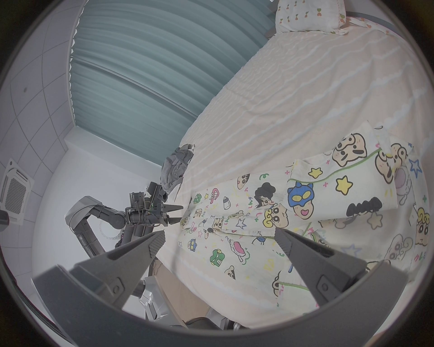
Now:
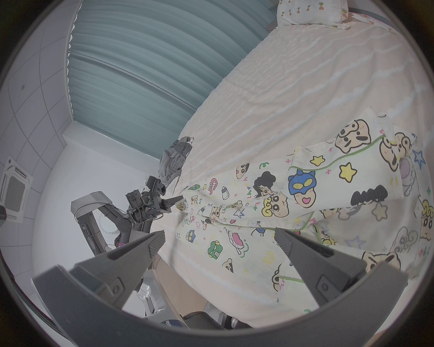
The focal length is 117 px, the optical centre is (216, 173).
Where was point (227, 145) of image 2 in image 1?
[229, 155]
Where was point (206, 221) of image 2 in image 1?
[208, 230]
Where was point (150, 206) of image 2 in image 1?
[151, 212]
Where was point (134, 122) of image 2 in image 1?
[136, 128]
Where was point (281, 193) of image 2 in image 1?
[281, 205]
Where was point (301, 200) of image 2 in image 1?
[300, 212]
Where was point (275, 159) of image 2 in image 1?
[275, 171]
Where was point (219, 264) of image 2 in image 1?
[221, 271]
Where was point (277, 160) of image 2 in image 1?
[277, 172]
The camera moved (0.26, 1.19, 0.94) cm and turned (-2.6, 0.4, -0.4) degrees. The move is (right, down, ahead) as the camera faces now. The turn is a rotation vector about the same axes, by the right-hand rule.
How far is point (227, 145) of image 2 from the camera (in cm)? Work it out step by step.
Match in image 1: (229, 155)
Lens distortion: small
Corrected for the turn = (229, 155) rotated by (2.6, -0.4, 0.4) degrees = (228, 150)
Shift in y = 150 - 145 = 5 px, too small to triangulate
Depth by eye ≈ 38.6 cm
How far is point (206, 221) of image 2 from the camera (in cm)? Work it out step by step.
Match in image 1: (208, 230)
Lens distortion: small
Corrected for the turn = (208, 230) rotated by (2.6, -0.4, 0.4) degrees = (207, 224)
Shift in y = 224 - 221 = 3 px, too small to triangulate
Depth by eye ≈ 28.9 cm
